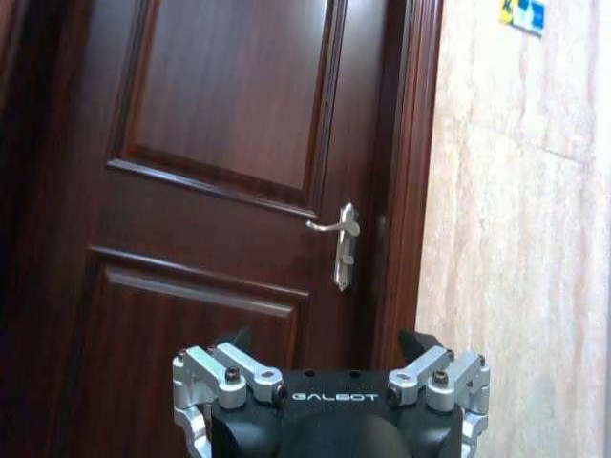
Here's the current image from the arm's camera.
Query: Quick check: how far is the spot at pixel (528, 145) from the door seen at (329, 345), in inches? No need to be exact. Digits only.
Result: 21
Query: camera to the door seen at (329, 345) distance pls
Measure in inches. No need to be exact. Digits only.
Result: 24
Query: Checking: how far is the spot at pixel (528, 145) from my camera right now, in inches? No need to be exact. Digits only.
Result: 26
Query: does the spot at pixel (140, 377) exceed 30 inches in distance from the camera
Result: No
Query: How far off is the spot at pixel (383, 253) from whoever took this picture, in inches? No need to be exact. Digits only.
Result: 23
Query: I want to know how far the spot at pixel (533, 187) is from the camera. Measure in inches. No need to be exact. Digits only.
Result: 25
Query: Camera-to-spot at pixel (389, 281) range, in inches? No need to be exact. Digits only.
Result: 22
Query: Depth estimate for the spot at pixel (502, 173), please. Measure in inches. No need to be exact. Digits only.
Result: 25
